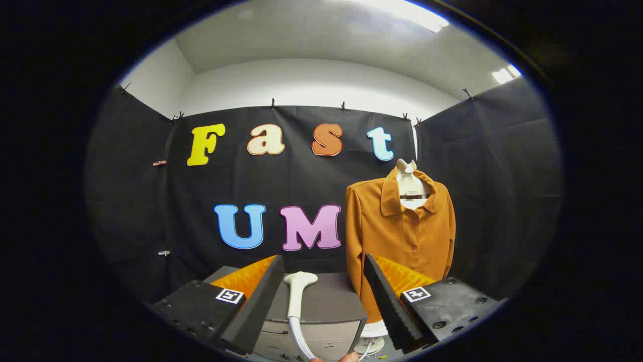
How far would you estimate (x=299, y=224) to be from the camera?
0.899 meters

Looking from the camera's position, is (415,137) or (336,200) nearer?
(336,200)

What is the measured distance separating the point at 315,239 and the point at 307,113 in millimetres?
914

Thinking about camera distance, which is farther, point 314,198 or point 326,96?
point 326,96

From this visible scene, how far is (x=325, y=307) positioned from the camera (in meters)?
0.341

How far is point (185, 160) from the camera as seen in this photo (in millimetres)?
750

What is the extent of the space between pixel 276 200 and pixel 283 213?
88 millimetres

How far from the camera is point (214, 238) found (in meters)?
0.764

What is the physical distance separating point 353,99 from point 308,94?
35.9 centimetres

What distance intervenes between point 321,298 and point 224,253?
70.5 cm

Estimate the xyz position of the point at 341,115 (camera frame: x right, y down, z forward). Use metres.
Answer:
(0.114, -0.577, 1.042)

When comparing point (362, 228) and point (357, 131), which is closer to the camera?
point (362, 228)

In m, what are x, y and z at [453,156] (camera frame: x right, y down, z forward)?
(0.847, -0.238, 0.819)

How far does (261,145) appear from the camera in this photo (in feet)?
2.944

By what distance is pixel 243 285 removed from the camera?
3.32 inches

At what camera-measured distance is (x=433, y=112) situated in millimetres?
1278

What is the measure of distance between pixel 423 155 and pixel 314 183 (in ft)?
3.036

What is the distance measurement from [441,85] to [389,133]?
1.398 meters

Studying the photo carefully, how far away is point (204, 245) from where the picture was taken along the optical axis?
735 millimetres

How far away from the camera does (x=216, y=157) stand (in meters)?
0.812

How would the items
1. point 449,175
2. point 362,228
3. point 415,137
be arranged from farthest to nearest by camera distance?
point 415,137 → point 449,175 → point 362,228

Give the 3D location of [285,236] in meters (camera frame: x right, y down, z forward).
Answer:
(-0.224, 0.318, 0.881)

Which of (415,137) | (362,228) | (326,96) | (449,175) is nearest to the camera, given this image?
(362,228)
